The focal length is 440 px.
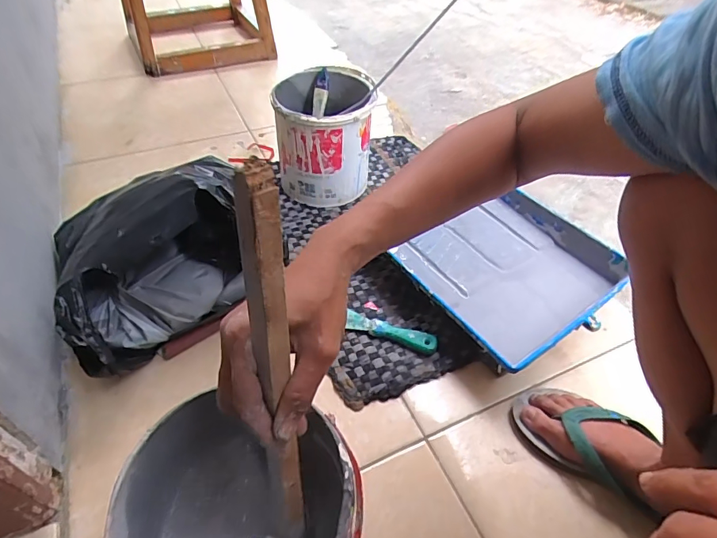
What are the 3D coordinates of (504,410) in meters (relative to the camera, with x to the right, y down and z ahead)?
(0.192, 0.186, 0.579)

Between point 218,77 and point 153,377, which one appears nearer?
point 153,377

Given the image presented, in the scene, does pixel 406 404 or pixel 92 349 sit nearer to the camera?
pixel 92 349

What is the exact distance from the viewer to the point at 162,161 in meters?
0.961

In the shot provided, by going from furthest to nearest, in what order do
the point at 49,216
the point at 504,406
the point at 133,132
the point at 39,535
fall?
the point at 133,132
the point at 49,216
the point at 504,406
the point at 39,535

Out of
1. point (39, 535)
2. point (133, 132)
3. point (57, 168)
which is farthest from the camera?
point (133, 132)

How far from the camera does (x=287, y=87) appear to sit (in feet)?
2.670

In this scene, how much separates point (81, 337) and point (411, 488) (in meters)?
0.420

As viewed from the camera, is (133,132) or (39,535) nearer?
(39,535)

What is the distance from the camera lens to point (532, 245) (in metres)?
0.759

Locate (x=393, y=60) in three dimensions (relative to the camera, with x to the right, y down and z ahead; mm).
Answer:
(160, -943, 2003)

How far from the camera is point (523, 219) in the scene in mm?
777

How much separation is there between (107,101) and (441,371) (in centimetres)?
109.1

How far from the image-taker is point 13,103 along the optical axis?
30.25 inches

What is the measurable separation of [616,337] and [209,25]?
1436 millimetres

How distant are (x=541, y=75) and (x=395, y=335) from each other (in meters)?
1.605

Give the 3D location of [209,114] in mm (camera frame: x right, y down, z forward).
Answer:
(-410, -424, 1213)

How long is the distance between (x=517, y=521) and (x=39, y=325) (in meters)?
0.637

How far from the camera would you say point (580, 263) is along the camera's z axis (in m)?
0.752

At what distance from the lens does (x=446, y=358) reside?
62.3 centimetres

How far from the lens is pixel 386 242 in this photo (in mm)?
329

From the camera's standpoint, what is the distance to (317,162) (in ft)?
2.567

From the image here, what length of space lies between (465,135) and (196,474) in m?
0.399
